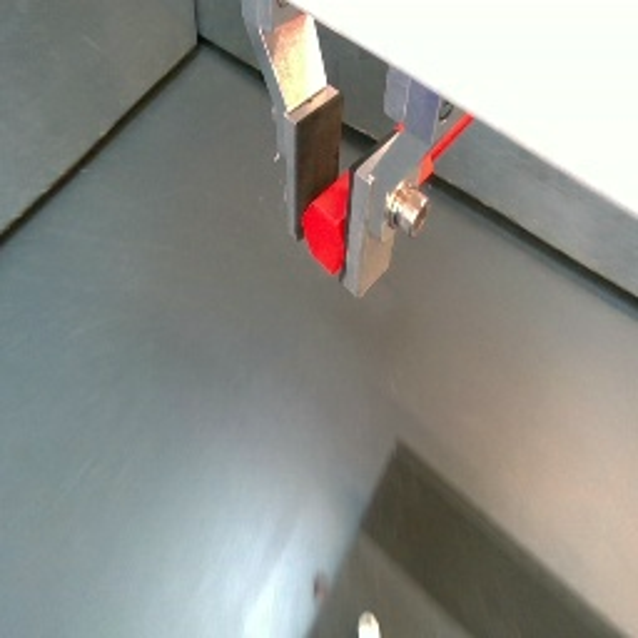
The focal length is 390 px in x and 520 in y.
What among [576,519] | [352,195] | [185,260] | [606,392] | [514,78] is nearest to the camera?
[514,78]

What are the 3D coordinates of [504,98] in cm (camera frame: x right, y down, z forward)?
(3.2, -2.8, 6.5)

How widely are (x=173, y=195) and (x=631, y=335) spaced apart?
300mm

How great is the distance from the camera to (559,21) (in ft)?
0.188

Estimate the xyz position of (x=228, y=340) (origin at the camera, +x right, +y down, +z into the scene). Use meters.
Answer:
(-0.050, 0.008, 0.233)

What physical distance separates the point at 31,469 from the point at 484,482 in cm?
24.0

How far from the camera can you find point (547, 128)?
6.2 cm

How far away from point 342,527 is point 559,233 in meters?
0.187

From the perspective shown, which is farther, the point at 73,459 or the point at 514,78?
the point at 73,459

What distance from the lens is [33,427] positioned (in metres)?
0.217

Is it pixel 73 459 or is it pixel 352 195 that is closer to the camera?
pixel 352 195

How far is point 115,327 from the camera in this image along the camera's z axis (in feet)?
0.784

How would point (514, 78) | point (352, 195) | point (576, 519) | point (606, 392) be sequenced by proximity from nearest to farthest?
point (514, 78) → point (352, 195) → point (576, 519) → point (606, 392)

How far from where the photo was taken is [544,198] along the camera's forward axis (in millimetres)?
241

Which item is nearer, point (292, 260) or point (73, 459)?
point (73, 459)

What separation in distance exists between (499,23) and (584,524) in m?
0.198

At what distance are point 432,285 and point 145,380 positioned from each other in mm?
177

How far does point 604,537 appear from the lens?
18.7 cm

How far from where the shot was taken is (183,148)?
0.296m

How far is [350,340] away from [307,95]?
123mm

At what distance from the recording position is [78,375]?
0.228 meters

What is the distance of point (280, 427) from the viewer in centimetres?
21.3

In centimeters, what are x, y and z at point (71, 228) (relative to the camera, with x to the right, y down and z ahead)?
(-16.8, -4.9, 27.0)
